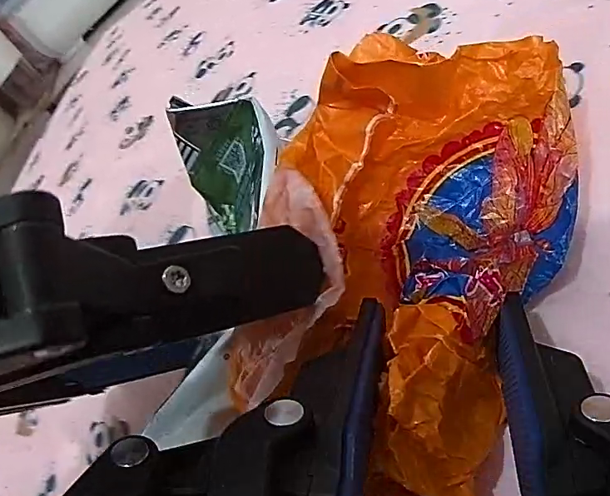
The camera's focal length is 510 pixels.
the spot at pixel (245,397) vs the spot at pixel (365,361), which is further away

Looking at the spot at pixel (245,397) and the spot at pixel (365,361), the one further back is the spot at pixel (245,397).

Give me the direct distance from the spot at pixel (586,196) to the spot at pixel (217,448).

The direct distance between the spot at pixel (586,196) and the spot at pixel (217,448) works out to 11.0 centimeters.

What's the distance from my viewpoint to the spot at pixel (586,196)?

Along the camera's viewing axis, the spot at pixel (586,196) is 12.3 centimeters out.

Is the spot at pixel (208,72) further away from the camera than the spot at pixel (217,448)?

yes

How far does the camera sit from the spot at pixel (500,448)?

Judging by eye, the spot at pixel (500,448) is 10.8 centimeters from the camera.

What is the distance between the spot at pixel (500,448) and the spot at pixel (365,361), measured point to point?

The estimated distance from the spot at pixel (365,361) to the spot at pixel (500,448) is 4.2 centimeters.

What's the distance from my viewpoint to the spot at pixel (324,489)?

From the viewpoint of this photo, the spot at pixel (324,489) is 7.2 centimeters away.

